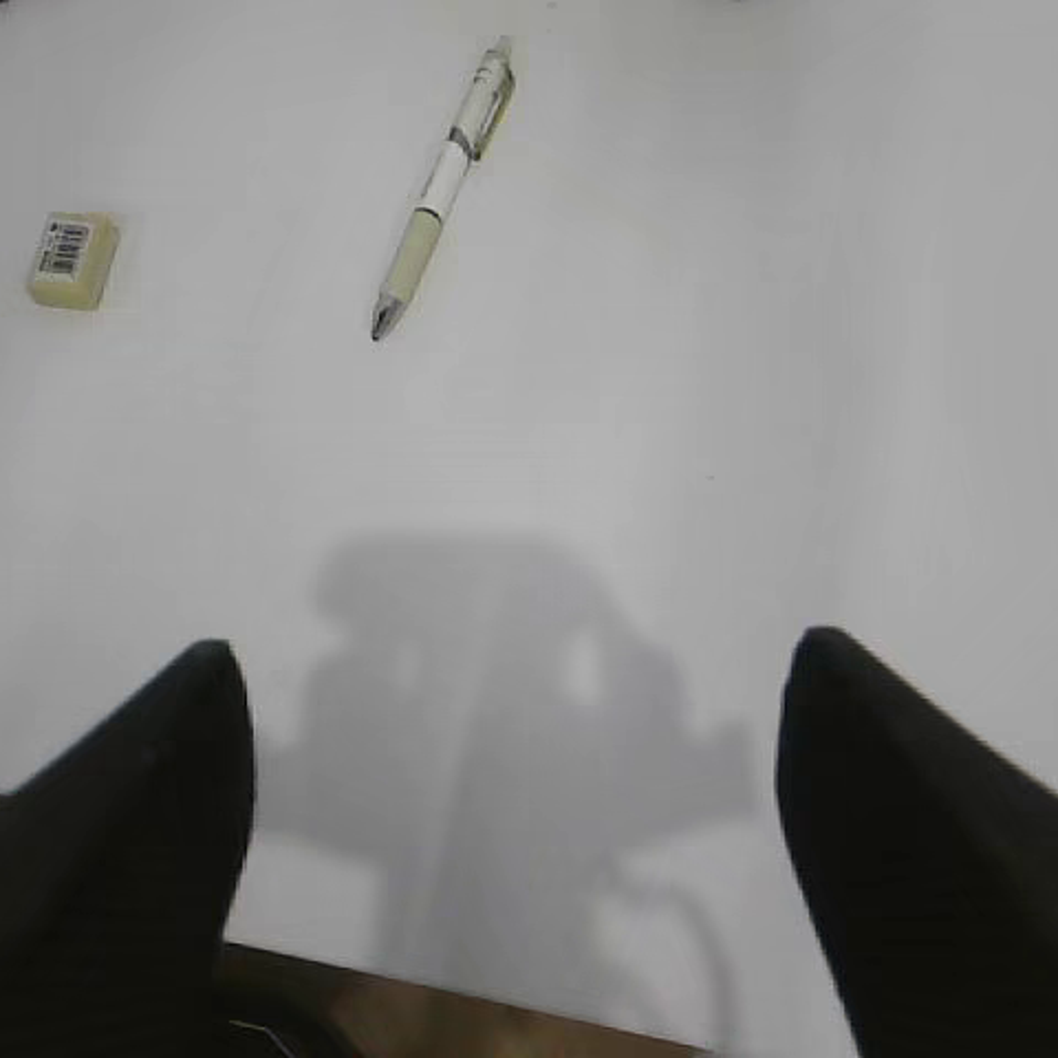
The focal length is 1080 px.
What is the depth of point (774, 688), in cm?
32.4
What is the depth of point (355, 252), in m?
0.384
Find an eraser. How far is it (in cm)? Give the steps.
Position in the image: (73, 258)
Edges: (59, 306), (87, 213)
Apparent size = √((87 - 59)² + (306 - 213)²) = 97 px
True size ≈ 3.4 cm
Depth = focal length · true size / apparent size = 1080 · 3.4 / 97 = 37.9 cm
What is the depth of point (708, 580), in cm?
33.8
